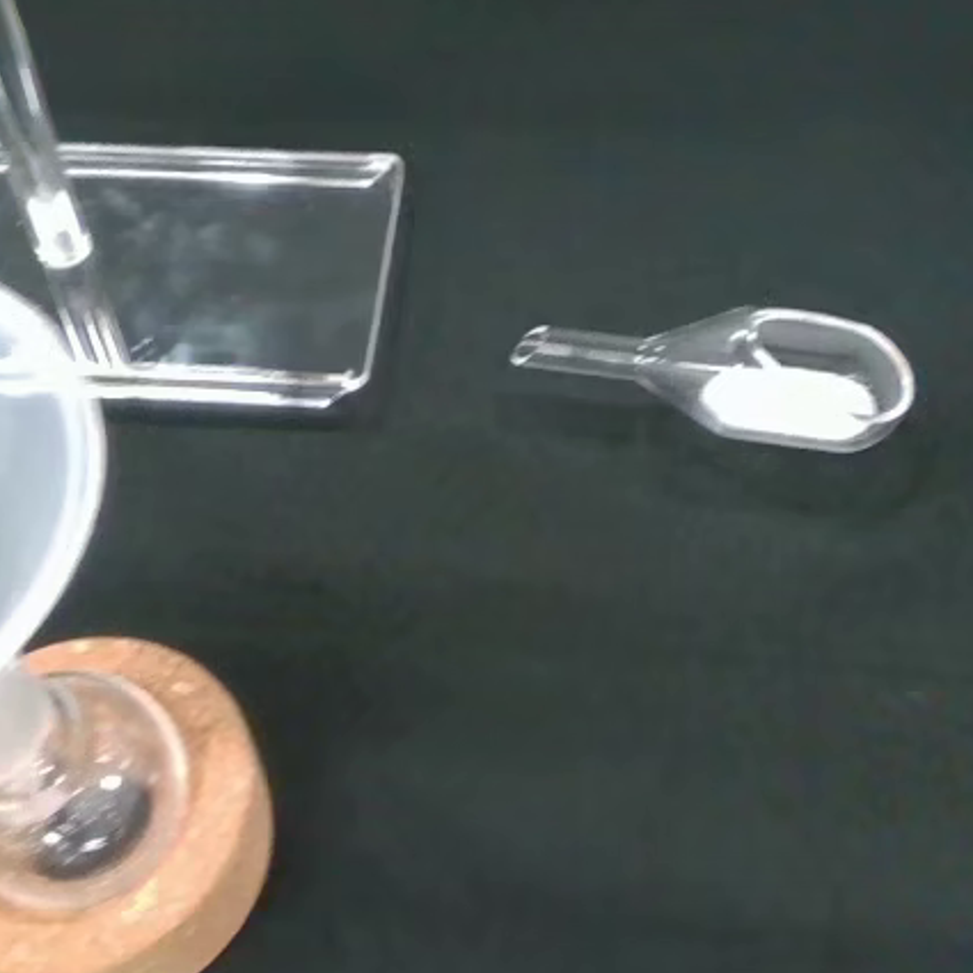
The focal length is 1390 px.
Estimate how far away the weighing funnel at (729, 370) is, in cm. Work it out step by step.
True span ≈ 10.8 cm
Edges: (518, 342), (913, 395)
Span in pixels = √((913 − 518)² + (395 − 342)²) = 399 px
Depth = focal length × true span / span in pixels = 1390 × 10.8 / 399 = 37.6 cm
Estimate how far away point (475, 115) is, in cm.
47.1
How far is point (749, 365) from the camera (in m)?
0.379
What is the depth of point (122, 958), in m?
0.287
